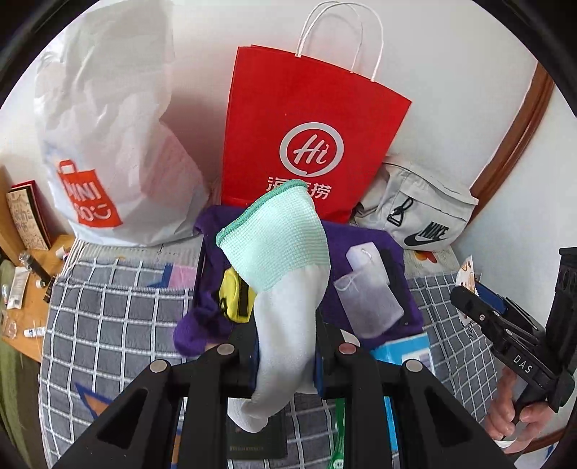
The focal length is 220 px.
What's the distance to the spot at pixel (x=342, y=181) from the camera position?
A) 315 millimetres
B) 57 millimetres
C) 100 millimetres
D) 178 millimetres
A
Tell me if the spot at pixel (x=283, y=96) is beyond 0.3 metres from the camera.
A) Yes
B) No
B
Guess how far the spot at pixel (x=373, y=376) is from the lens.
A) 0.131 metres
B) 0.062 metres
B
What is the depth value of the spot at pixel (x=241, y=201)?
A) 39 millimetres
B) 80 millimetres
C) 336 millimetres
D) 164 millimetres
C
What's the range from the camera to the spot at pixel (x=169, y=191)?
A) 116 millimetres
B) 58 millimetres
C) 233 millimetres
C
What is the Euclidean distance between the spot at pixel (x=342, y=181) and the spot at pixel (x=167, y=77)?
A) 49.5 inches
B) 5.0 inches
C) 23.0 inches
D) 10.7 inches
D
